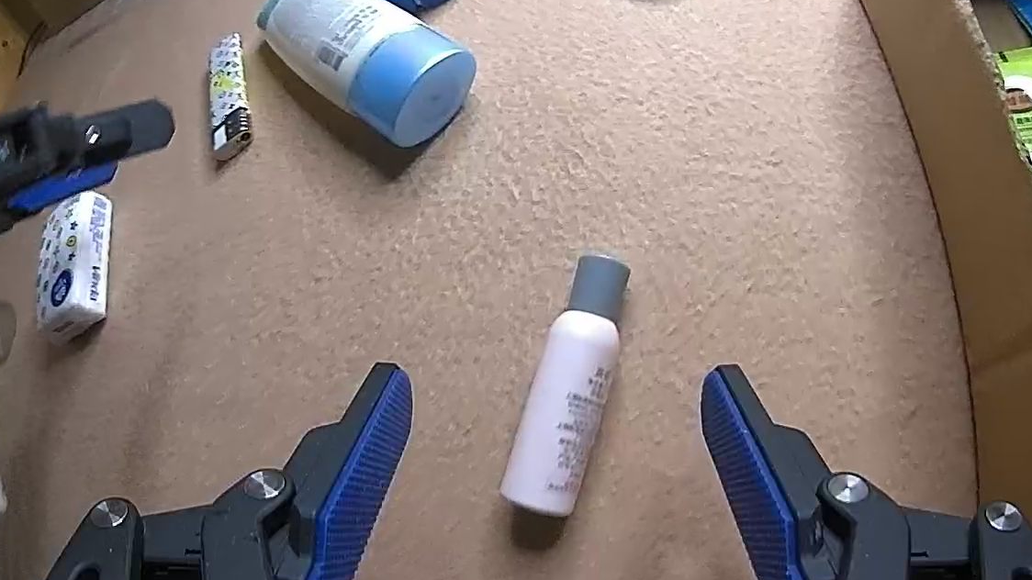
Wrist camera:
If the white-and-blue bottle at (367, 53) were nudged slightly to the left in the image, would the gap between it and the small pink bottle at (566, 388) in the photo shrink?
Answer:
No
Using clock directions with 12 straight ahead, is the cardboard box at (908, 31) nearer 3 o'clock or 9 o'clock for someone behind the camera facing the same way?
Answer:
3 o'clock
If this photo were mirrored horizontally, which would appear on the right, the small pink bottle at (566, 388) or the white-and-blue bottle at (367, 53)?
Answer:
The white-and-blue bottle
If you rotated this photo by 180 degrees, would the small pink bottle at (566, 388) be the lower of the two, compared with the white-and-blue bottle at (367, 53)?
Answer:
No
